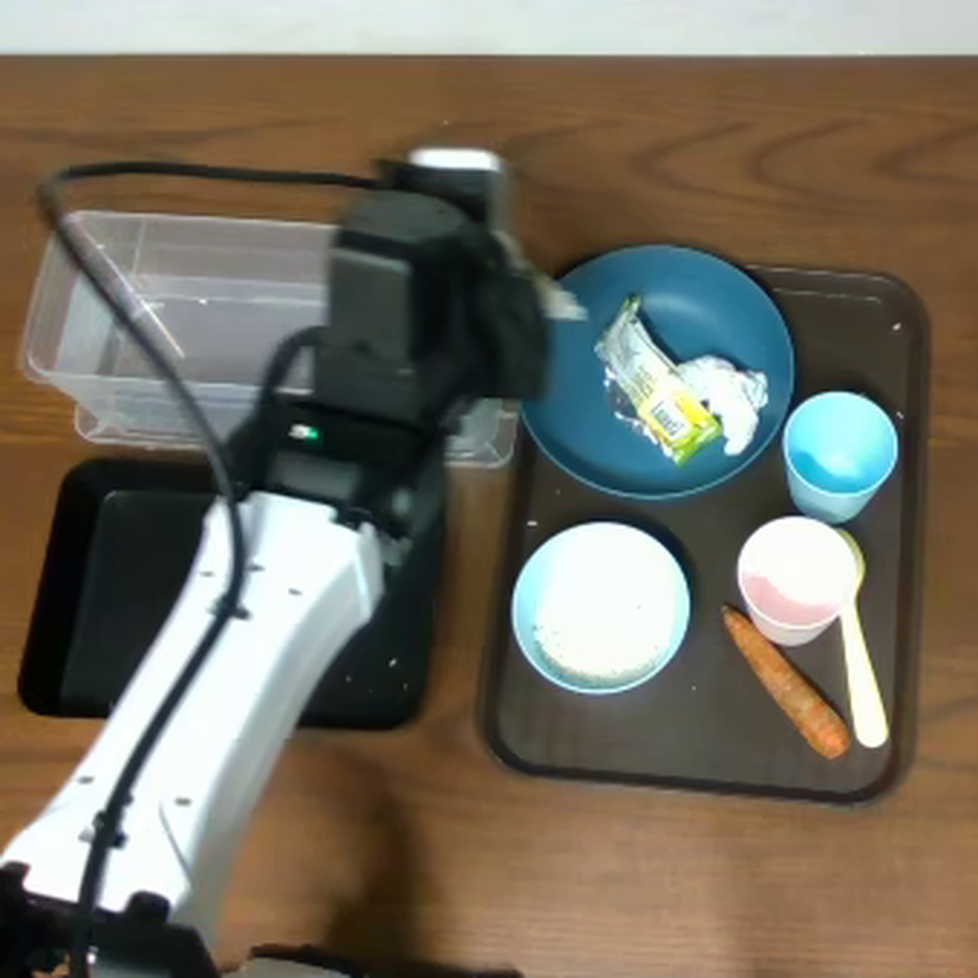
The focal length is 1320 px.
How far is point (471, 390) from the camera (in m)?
0.656
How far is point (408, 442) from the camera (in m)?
0.559
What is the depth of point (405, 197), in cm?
60.3
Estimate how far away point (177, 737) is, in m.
0.455
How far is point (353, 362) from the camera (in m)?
0.580
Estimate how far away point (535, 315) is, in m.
0.690
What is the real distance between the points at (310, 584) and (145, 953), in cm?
15.2
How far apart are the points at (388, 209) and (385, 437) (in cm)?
10.8
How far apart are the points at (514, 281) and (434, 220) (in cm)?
10.8
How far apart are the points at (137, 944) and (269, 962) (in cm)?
30.6
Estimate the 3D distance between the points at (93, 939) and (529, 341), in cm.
37.0
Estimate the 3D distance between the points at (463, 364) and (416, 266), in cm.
9.0
